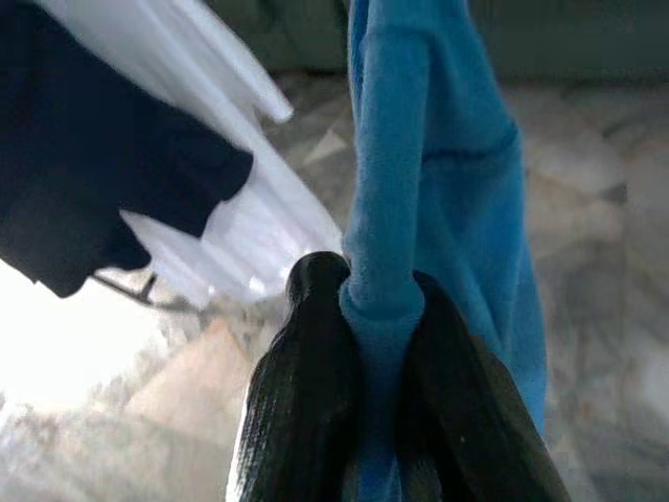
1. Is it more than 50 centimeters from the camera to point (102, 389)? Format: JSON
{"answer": true}
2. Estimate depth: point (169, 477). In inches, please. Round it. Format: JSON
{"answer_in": 33}
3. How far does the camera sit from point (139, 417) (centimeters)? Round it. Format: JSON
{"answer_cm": 95}
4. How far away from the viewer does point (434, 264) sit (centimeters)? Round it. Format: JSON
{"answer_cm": 11}
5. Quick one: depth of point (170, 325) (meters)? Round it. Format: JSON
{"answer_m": 1.05}
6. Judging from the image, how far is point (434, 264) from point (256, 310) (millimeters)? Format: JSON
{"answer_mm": 892}
